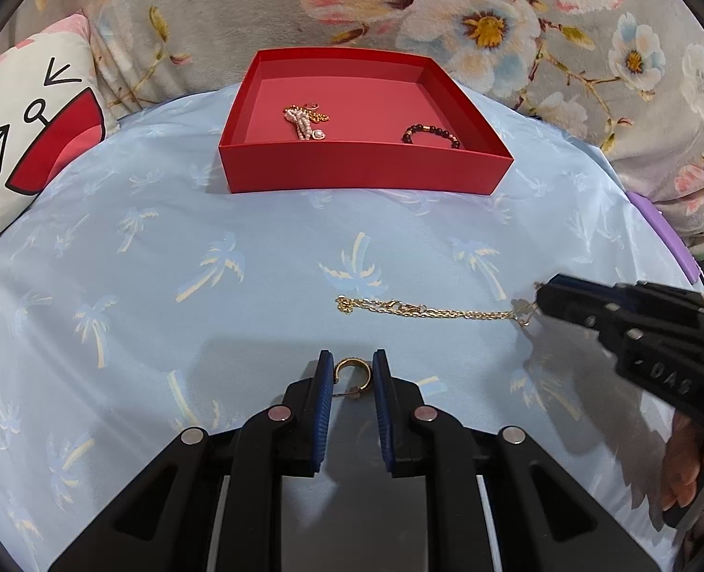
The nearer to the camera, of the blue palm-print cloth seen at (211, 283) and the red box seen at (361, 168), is the blue palm-print cloth.
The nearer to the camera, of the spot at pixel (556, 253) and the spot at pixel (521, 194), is the spot at pixel (556, 253).
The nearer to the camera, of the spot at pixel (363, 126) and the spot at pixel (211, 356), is the spot at pixel (211, 356).
